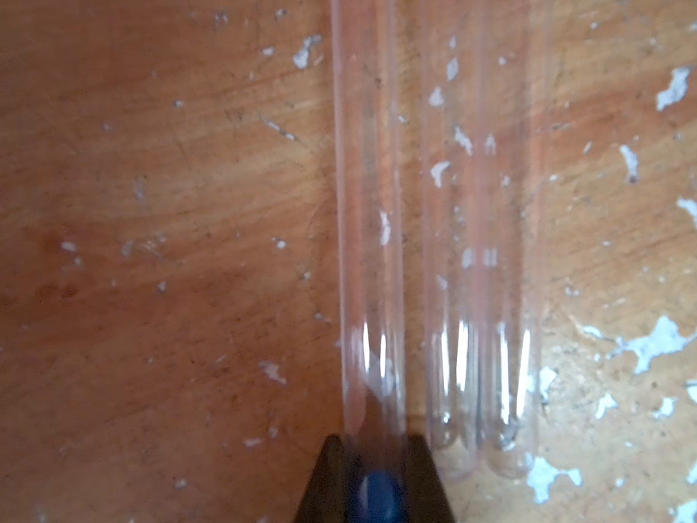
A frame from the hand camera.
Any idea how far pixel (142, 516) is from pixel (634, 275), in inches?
5.4 in

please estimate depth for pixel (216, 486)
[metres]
0.101 m

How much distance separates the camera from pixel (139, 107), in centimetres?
9.1 cm

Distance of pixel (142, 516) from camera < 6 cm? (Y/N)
N

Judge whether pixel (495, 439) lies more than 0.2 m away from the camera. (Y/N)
N

